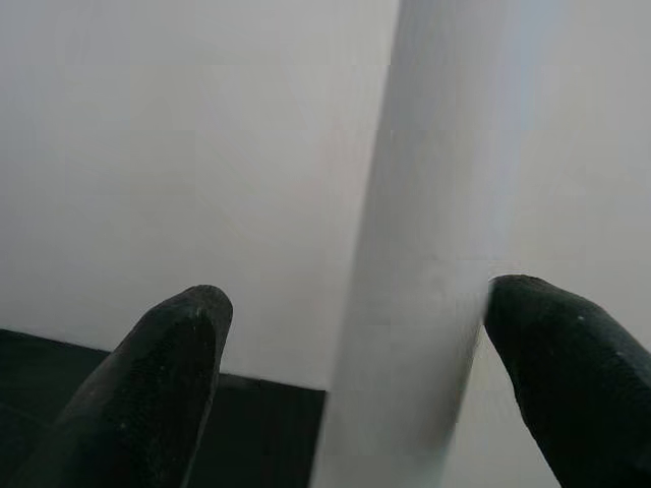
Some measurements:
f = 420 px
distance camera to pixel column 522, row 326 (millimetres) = 82
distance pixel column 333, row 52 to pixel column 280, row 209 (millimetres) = 207
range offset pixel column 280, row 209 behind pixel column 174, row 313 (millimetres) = 474
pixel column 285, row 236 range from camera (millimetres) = 553
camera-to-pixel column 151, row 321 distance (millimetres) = 76
